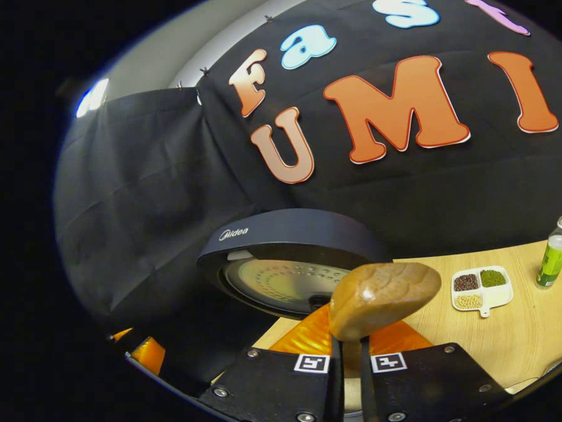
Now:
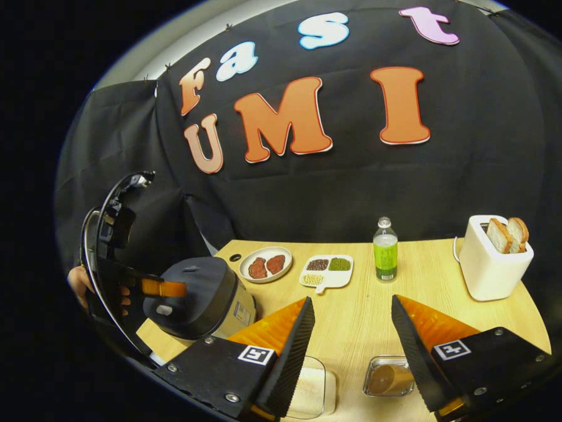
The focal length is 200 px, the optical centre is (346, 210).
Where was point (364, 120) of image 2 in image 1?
[497, 107]
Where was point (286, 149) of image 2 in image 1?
[411, 143]
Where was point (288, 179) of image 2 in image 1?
[411, 181]
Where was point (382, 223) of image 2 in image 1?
[560, 223]
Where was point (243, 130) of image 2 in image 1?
[342, 123]
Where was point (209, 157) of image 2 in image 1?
[291, 163]
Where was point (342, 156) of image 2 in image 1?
[478, 148]
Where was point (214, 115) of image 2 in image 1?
[294, 109]
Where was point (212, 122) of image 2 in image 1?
[293, 117]
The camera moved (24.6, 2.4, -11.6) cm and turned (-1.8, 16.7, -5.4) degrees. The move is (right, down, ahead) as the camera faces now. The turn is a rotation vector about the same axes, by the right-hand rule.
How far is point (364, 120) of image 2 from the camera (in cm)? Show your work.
Same point in image 1: (497, 107)
Lens distortion: too large to triangulate
Depth by eye ~ 54.5 cm
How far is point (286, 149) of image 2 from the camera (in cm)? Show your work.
Same point in image 1: (411, 143)
Lens distortion: too large to triangulate
Depth by eye ~ 64.0 cm
